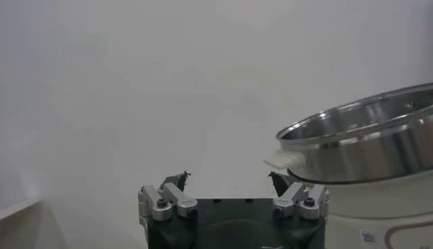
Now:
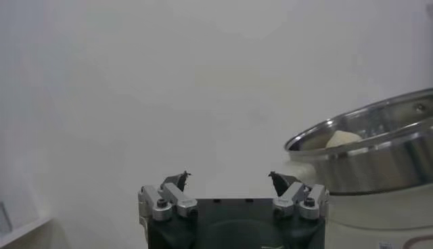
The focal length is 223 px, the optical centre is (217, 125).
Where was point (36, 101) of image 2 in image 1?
[27, 81]
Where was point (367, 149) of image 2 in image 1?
[356, 139]
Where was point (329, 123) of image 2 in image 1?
[322, 115]
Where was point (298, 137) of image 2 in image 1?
[290, 128]
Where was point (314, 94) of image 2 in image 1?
[310, 87]
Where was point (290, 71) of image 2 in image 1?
[287, 62]
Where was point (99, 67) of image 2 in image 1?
[92, 48]
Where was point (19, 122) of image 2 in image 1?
[8, 101]
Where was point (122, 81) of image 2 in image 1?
[117, 64]
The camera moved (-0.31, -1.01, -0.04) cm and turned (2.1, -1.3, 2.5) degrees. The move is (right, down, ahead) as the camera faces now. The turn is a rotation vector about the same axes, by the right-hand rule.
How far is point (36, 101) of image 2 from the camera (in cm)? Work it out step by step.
Same point in image 1: (27, 81)
Lens distortion: small
With the camera's turn undone = (27, 81) rotated by (-2.1, 1.3, -2.5) degrees = (35, 98)
Parallax in y = 98 - 101 = -3 px, too small to triangulate
Depth ~ 62.5 cm
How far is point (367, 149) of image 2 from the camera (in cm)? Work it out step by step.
Same point in image 1: (356, 139)
Lens distortion: small
With the camera's turn undone = (356, 139) rotated by (-2.1, 1.3, -2.5) degrees = (364, 141)
Parallax in y = 141 - 149 = -8 px, too small to triangulate
Depth ~ 28.4 cm
